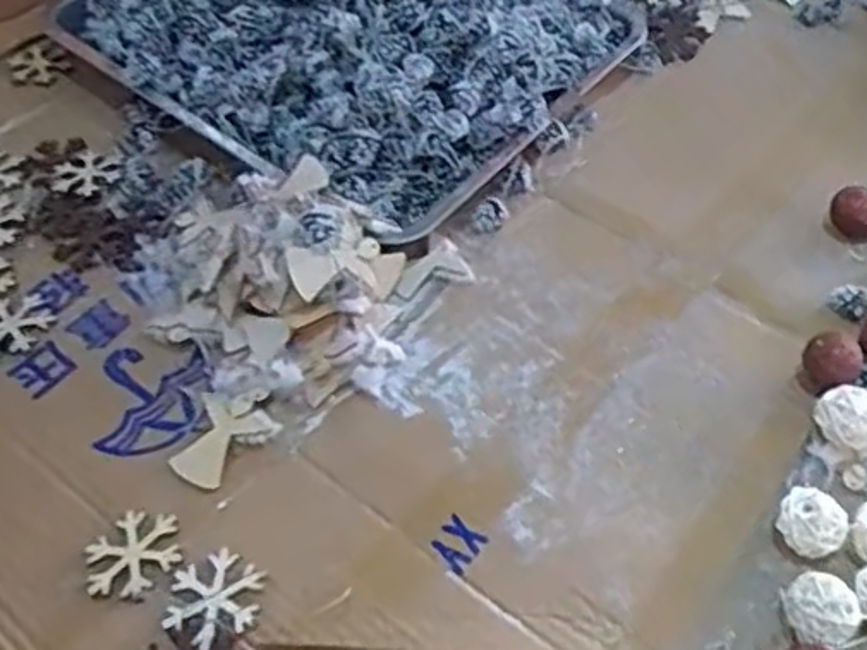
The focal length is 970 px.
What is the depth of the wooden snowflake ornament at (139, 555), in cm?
56.5
